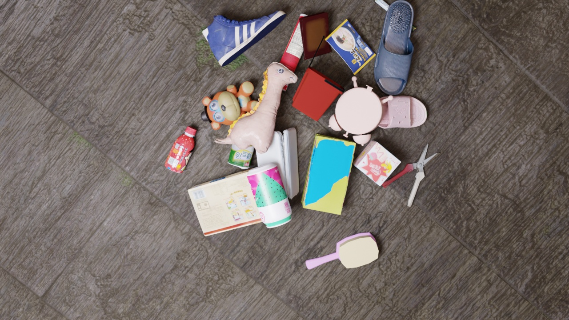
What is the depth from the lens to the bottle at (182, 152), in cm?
120.9
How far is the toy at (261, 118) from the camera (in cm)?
112.5
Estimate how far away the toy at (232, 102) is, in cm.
118.2
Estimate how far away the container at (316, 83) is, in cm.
113.7
